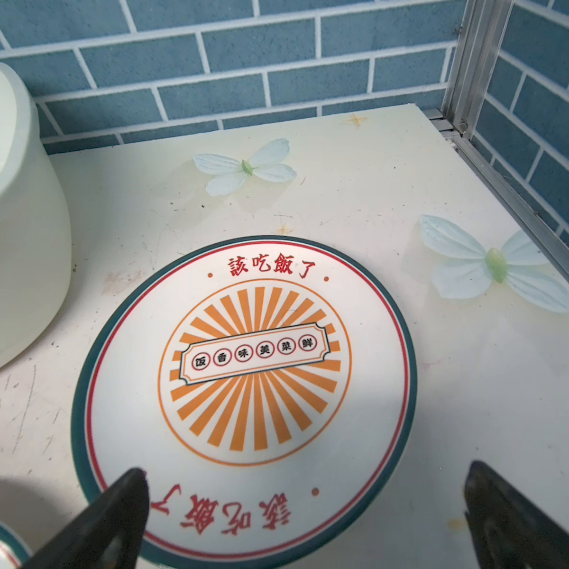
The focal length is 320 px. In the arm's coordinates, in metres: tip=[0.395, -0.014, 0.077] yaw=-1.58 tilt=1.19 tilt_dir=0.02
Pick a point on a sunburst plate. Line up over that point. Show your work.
Sunburst plate: at (242, 363)
Going straight down, the gripper lands at: (307, 517)
Gap right in the picture: about -0.037 m
Gap up in the picture: about 0.074 m
Picture right, in the arm's axes = (cos(yaw), sin(yaw)) = (cos(-1.58), sin(-1.58)) = (-0.009, -1.000)
Picture up, in the arm's axes = (-sin(yaw), cos(yaw)) = (1.000, -0.009)
Move = gap right * picture right + gap up * picture up = -0.037 * (-0.009, -1.000) + 0.074 * (1.000, -0.009) = (0.074, 0.036) m
New position = tip + move = (0.395, -0.014) + (0.074, 0.036) = (0.469, 0.022) m
Distance to move = sqrt(0.074^2 + 0.036^2) = 0.082 m
Lined up to begin with (within 0.02 m)? 0.082 >= 0.02, so no
